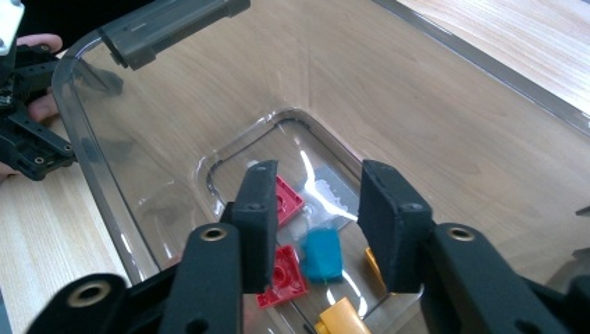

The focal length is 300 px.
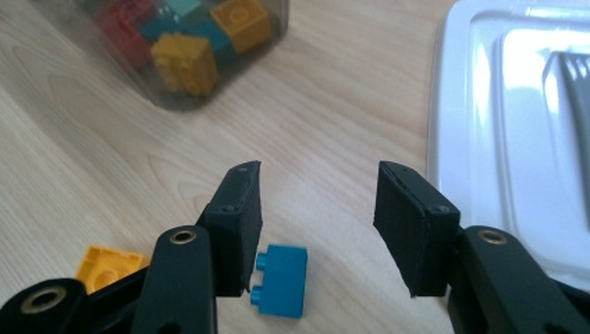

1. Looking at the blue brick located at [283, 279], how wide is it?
Approximately 20 millimeters.
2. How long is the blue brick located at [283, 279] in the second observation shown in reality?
Approximately 30 millimeters.
